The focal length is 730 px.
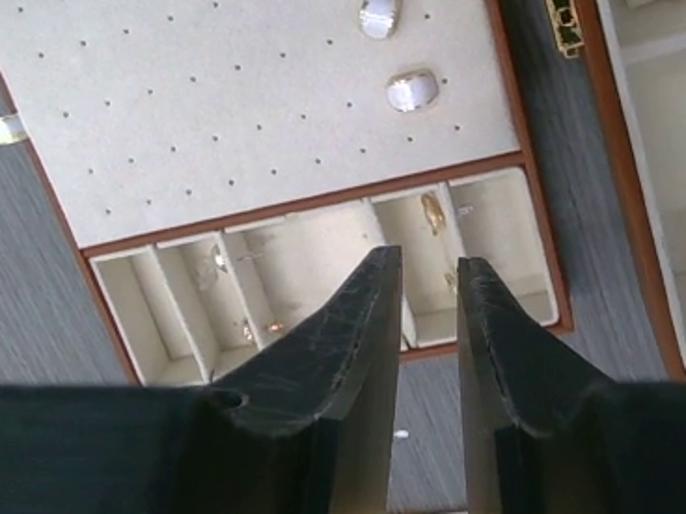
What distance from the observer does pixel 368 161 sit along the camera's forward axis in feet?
0.717

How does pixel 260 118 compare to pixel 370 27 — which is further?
pixel 260 118

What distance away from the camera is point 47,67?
0.227 metres

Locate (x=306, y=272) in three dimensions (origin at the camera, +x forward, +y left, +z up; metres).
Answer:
(0.263, 0.012, -0.005)

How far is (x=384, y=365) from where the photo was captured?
4.54 inches

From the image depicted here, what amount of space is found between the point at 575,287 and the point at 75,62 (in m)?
0.175

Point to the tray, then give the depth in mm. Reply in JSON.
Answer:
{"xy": [215, 53], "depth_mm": 214}

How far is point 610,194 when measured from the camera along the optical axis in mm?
228

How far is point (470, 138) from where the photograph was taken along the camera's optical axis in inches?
8.22

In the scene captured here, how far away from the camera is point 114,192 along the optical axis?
24.2cm

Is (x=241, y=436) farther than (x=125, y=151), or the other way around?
(x=125, y=151)

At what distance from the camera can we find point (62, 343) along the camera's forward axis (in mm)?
304

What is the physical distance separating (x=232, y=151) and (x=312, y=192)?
0.027 meters

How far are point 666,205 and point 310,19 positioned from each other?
0.124m

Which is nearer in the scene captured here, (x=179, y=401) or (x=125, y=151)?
(x=179, y=401)

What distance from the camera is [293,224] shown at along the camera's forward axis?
255 mm

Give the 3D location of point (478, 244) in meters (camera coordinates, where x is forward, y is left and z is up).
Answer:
(0.240, -0.045, 0.004)

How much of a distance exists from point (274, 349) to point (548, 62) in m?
0.153
